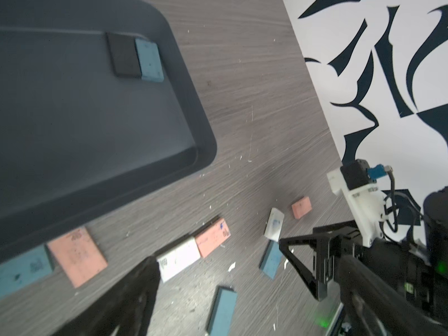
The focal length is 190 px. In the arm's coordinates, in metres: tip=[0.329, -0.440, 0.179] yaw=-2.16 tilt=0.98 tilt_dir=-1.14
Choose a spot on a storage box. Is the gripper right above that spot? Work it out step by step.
Storage box: at (58, 116)
Where the gripper would land: (162, 245)
Gap right in the image ~ -0.109 m
Gap up in the image ~ 0.111 m
Image right, in the arm's axes = (cos(yaw), sin(yaw)) = (cos(-2.16), sin(-2.16)) = (-0.556, -0.831)
Image up, in the arm's axes = (-sin(yaw), cos(yaw)) = (0.831, -0.556)
Move = gap right * image right + gap up * image up = -0.109 * (-0.556, -0.831) + 0.111 * (0.831, -0.556) = (0.153, 0.029) m
Goal = tip + move = (0.329, -0.440) + (0.153, 0.029) = (0.482, -0.411) m
Length of the move = sqrt(0.153**2 + 0.029**2) = 0.156 m
Lined up (within 0.02 m)? 0.156 >= 0.02, so no
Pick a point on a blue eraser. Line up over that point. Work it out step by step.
Blue eraser: at (149, 60)
Where the gripper would land: (162, 245)
Gap right in the image ~ -0.045 m
Gap up in the image ~ 0.199 m
Image right, in the arm's axes = (cos(yaw), sin(yaw)) = (cos(-2.16), sin(-2.16)) = (-0.556, -0.831)
Image up, in the arm's axes = (-sin(yaw), cos(yaw)) = (0.831, -0.556)
Move = gap right * image right + gap up * image up = -0.045 * (-0.556, -0.831) + 0.199 * (0.831, -0.556) = (0.190, -0.073) m
Goal = tip + move = (0.329, -0.440) + (0.190, -0.073) = (0.519, -0.513) m
Length of the move = sqrt(0.190**2 + (-0.073)**2) = 0.204 m
Lined up before moving (within 0.02 m)? 0.204 >= 0.02, so no
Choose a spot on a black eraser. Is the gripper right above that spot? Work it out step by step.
Black eraser: at (124, 55)
Where the gripper would land: (162, 245)
Gap right in the image ~ -0.071 m
Gap up in the image ~ 0.191 m
Image right, in the arm's axes = (cos(yaw), sin(yaw)) = (cos(-2.16), sin(-2.16)) = (-0.556, -0.831)
Image up, in the arm's axes = (-sin(yaw), cos(yaw)) = (0.831, -0.556)
Move = gap right * image right + gap up * image up = -0.071 * (-0.556, -0.831) + 0.191 * (0.831, -0.556) = (0.198, -0.047) m
Goal = tip + move = (0.329, -0.440) + (0.198, -0.047) = (0.527, -0.487) m
Length of the move = sqrt(0.198**2 + (-0.047)**2) = 0.204 m
Lined up (within 0.02 m)? 0.204 >= 0.02, so no
